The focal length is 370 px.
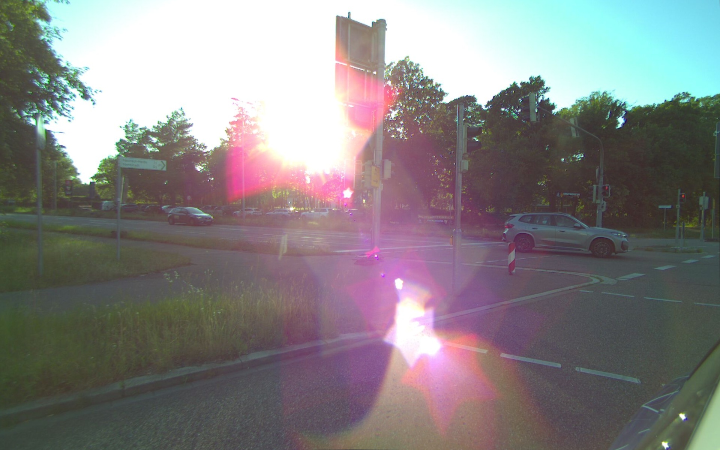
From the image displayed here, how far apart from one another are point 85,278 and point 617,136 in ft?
156

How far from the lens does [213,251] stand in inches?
507

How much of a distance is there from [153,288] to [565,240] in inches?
556

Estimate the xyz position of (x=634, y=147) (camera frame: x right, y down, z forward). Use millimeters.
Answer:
(30960, -7821, 41278)

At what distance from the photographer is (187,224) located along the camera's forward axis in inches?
1168

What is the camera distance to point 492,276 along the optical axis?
9.07 m

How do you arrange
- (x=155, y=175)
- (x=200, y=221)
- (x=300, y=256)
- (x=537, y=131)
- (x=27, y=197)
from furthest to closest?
(x=27, y=197), (x=155, y=175), (x=537, y=131), (x=200, y=221), (x=300, y=256)

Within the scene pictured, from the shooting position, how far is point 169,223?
30.9 m

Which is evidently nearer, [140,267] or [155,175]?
[140,267]

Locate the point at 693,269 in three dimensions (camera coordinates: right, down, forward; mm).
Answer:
(9589, 1323, 10538)

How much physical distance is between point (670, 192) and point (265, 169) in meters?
56.2

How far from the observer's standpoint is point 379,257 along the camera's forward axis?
38.3 ft

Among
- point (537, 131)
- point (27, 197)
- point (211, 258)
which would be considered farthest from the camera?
point (27, 197)

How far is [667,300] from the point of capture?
678 centimetres

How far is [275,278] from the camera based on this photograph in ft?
25.8

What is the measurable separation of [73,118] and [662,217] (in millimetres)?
56490

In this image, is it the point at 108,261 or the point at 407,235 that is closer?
the point at 108,261

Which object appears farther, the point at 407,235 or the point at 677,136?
the point at 677,136

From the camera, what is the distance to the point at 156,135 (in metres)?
53.3

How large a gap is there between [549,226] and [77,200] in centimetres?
9227

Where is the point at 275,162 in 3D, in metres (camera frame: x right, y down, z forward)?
(-13.46, -9.46, 62.70)

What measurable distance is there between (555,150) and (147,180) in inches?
2014

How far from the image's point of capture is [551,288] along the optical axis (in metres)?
7.73
